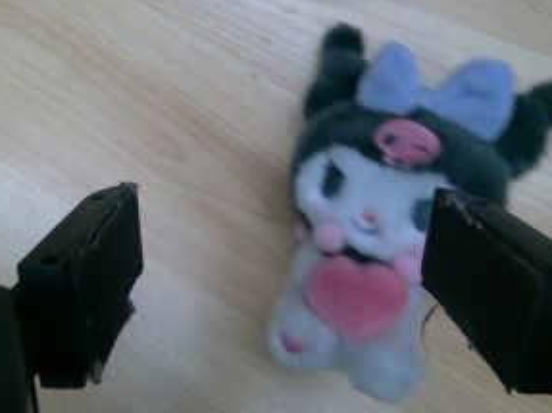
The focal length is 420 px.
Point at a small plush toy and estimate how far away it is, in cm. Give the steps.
Location: (374, 246)
Edges: (344, 369), (445, 80)
Span in pixels = √((445 − 344)² + (369 − 80)²) = 306 px
Real span ≈ 10.7 cm
Distance = focal length × real span / span in pixels = 420 × 10.7 / 306 = 14.7 cm
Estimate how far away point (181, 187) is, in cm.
18.0
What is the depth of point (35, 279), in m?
0.066
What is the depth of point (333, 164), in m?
0.138
